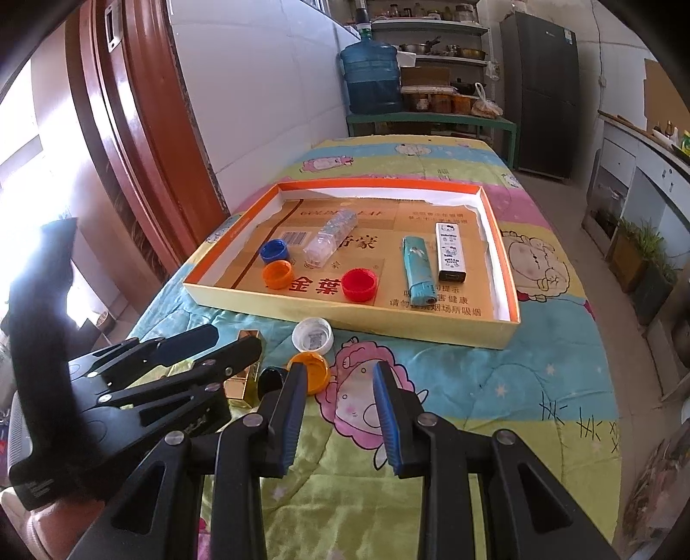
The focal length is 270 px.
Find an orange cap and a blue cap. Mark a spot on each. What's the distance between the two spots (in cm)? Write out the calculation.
Orange cap: pixel (279, 275), depth ~ 26.5 cm
Blue cap: pixel (274, 250), depth ~ 28.9 cm
Difference across the image ~ 3.3 cm
Depth difference = 28.9 - 26.5 = 2.4 cm
Total distance = sqrt(difference across the image**2 + depth difference**2) = sqrt(3.3**2 + 2.4**2) = 4.1 cm
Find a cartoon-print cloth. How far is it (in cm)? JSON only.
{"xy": [341, 504], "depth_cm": 12.2}
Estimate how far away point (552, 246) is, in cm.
24.4
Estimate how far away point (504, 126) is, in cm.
84.0
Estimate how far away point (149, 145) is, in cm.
24.1
